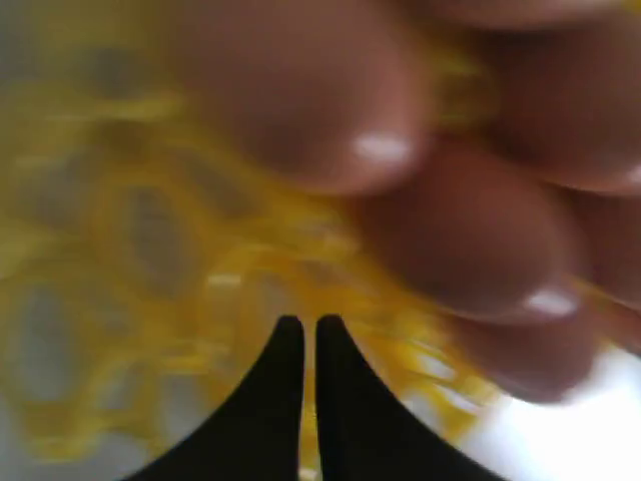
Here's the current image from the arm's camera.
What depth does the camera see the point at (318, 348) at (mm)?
102 mm
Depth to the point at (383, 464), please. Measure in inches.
2.5 in
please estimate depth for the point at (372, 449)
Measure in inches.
2.6 in
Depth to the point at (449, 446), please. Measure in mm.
69 mm
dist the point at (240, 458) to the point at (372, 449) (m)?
0.017 m
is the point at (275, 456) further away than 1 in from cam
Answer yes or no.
Yes
